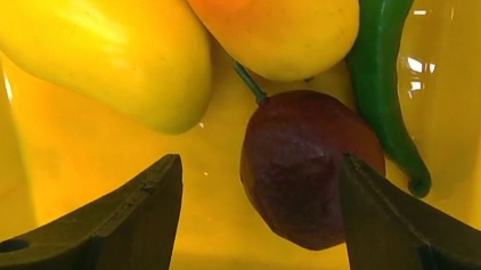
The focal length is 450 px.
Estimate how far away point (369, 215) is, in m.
0.107
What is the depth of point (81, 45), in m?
0.161
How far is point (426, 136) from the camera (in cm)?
19.8
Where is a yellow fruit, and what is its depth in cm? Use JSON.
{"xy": [70, 2], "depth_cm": 15.8}
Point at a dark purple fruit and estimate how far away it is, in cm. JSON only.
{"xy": [300, 131], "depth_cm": 16.6}
